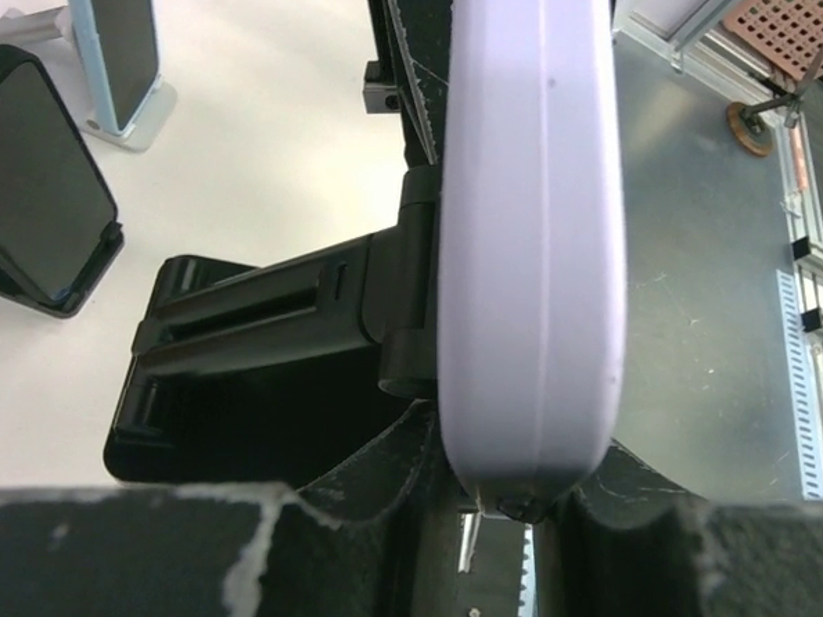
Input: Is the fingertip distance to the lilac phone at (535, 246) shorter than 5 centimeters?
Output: No
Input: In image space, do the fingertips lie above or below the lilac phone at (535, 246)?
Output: Below
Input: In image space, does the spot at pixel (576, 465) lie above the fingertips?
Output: No
